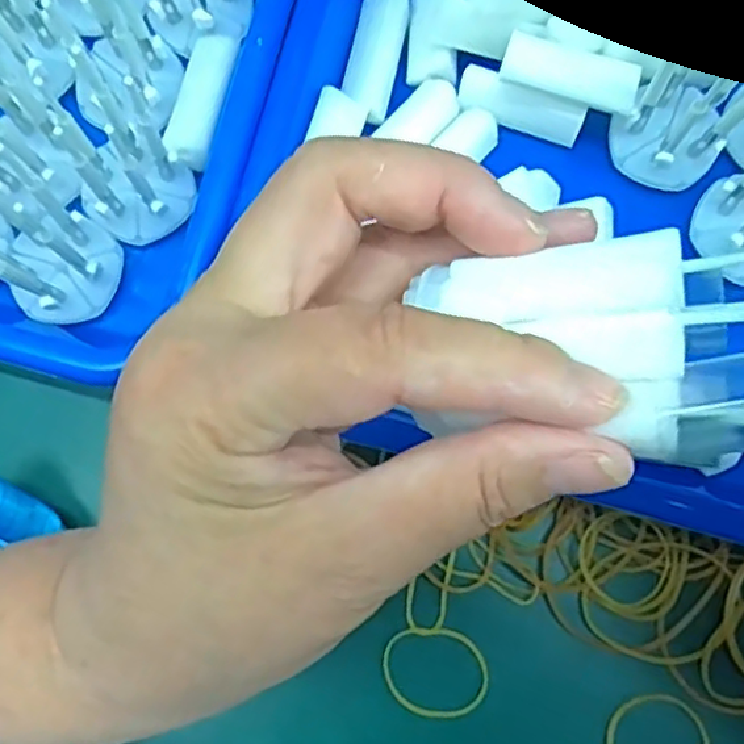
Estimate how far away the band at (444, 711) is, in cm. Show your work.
Opposite edges: (382, 674), (489, 674)
Actual size ≈ 3.5 cm
Size in the image = 489 - 382 = 107 px
Focal length ≈ 790 px
Distance = focal length * actual size / size in the image = 790 * 3.5 / 107 = 25.8 cm
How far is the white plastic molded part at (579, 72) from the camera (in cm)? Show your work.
Opposite edges: (504, 53), (637, 92)
Actual size ≈ 4.7 cm
Size in the image = sqrt((637 - 504)^2 + (92 - 53)^2) = 139 px
Distance = focal length * actual size / size in the image = 790 * 4.7 / 139 = 26.7 cm
